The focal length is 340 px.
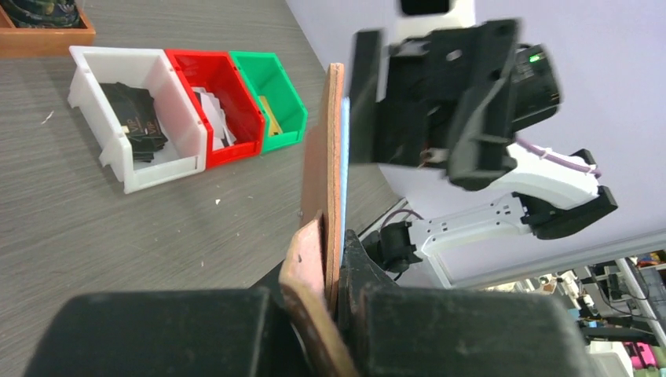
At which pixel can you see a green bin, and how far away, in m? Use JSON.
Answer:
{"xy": [254, 66], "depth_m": 0.661}

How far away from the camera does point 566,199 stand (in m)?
0.458

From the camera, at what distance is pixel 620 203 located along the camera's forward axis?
711 millimetres

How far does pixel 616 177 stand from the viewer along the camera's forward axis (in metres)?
0.701

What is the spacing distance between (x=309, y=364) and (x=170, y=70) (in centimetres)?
52.9

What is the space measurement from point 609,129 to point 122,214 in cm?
88.7

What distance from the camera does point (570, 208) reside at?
47.7cm

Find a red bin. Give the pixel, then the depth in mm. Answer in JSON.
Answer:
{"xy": [196, 66], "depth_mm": 565}

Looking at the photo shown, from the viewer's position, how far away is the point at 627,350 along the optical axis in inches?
139.65

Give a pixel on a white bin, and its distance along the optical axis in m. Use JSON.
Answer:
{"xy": [86, 75], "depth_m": 0.401}

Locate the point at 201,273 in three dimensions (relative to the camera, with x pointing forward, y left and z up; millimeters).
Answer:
(485, 188, -119)

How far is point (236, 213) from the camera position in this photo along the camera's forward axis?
0.566 meters

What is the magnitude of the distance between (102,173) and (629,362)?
4748 mm

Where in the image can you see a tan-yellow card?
(270, 119)

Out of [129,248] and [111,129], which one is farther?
[129,248]

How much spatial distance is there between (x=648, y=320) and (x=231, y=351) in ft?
3.715

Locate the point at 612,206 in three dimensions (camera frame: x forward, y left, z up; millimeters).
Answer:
(448, -374, -21)

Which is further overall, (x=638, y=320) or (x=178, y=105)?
(x=638, y=320)

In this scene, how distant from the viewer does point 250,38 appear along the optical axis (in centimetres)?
77.8

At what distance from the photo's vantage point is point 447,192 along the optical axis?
908 mm

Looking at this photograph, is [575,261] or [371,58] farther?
[575,261]
